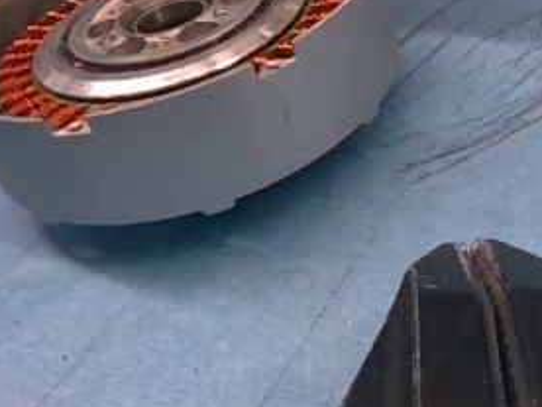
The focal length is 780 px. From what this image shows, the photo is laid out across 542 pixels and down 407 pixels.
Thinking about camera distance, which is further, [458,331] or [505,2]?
[505,2]

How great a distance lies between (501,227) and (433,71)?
58 mm

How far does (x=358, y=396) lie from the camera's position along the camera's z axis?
0.235 feet

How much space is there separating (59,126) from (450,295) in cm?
9.0

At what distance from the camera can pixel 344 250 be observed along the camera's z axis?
0.153m

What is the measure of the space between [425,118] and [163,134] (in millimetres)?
65

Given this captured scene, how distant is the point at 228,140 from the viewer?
0.145m

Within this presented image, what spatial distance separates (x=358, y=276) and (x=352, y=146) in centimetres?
3.9

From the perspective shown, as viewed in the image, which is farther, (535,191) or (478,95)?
(478,95)

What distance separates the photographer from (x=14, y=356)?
16.0cm

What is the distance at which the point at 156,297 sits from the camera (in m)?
0.160

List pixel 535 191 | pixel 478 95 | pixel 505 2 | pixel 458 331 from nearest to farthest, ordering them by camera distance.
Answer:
pixel 458 331 < pixel 535 191 < pixel 478 95 < pixel 505 2

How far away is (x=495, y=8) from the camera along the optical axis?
0.665ft

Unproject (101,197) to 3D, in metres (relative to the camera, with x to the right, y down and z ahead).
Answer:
(-0.032, -0.001, 0.153)

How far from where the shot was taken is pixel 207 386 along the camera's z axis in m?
0.140

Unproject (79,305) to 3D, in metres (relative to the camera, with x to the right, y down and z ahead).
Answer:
(-0.038, 0.021, 0.165)

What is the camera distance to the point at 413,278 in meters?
0.084

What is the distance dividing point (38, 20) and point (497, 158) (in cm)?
11.8

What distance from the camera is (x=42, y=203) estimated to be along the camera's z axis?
0.160 meters

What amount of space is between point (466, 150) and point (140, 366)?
80mm

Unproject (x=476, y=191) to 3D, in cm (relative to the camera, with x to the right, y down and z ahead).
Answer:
(4.2, -0.2, 15.5)

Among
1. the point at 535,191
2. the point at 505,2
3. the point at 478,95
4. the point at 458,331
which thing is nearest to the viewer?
the point at 458,331
